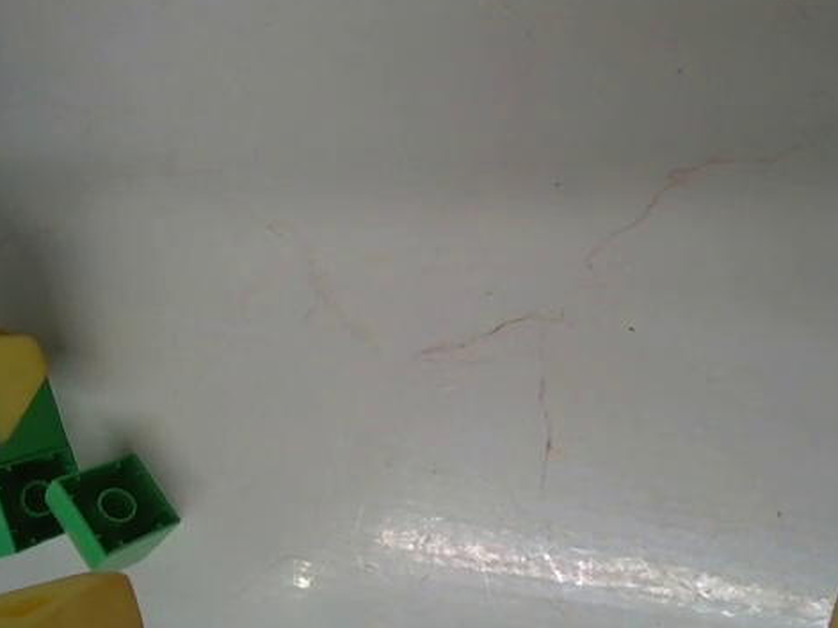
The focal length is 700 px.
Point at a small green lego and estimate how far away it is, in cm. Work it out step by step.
Pixel: (112, 507)
Edges: (86, 471), (142, 555)
Size in the image = √((142 − 86)² + (555 − 471)²) = 101 px
Physical size ≈ 3.5 cm
Depth = focal length × physical size ÷ size in the image = 700 × 3.5 ÷ 101 = 24.3 cm
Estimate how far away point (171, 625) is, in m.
0.261
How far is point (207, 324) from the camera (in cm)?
23.1
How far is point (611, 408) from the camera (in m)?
0.181
